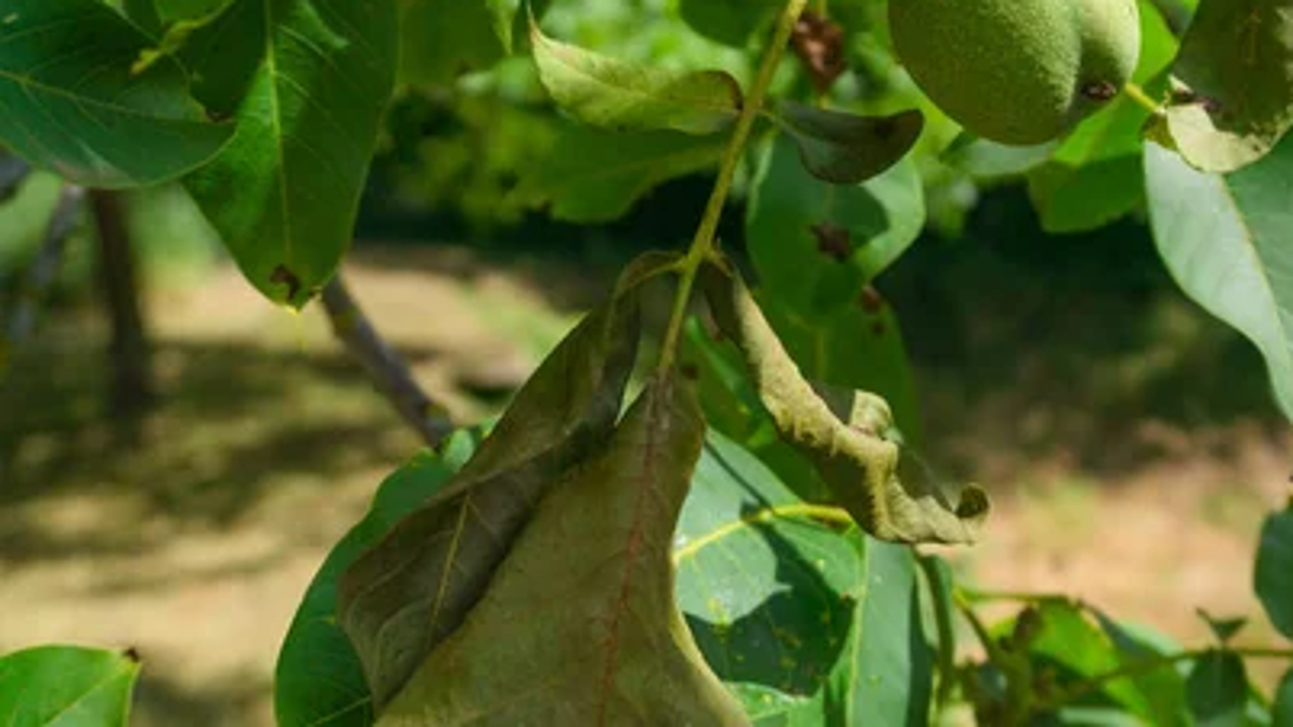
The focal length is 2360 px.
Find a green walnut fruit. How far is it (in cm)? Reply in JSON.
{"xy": [1011, 14], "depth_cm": 44.1}
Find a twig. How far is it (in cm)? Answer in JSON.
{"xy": [384, 361], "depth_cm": 66.4}
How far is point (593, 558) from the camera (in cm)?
40.1
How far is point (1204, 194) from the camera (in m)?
0.54
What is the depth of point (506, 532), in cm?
40.8
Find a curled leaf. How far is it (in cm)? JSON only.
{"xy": [841, 432], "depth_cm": 42.2}
